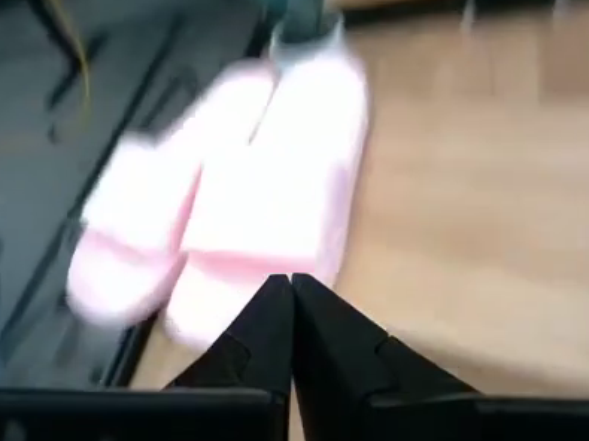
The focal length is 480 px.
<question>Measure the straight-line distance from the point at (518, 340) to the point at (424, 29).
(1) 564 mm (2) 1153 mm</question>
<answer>1</answer>
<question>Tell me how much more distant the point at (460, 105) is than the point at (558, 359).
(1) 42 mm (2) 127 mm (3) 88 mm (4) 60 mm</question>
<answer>2</answer>
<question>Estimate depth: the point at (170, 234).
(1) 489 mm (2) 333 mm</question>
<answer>2</answer>
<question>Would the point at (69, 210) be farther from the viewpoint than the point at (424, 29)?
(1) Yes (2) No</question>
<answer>1</answer>
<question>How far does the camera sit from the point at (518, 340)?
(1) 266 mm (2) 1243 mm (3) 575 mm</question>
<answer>1</answer>
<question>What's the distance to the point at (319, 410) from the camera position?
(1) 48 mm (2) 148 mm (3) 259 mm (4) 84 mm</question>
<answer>4</answer>
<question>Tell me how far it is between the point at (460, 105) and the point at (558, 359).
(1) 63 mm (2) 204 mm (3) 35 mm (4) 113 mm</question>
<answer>2</answer>
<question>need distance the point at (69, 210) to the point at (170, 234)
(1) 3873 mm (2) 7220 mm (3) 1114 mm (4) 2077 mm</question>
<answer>4</answer>
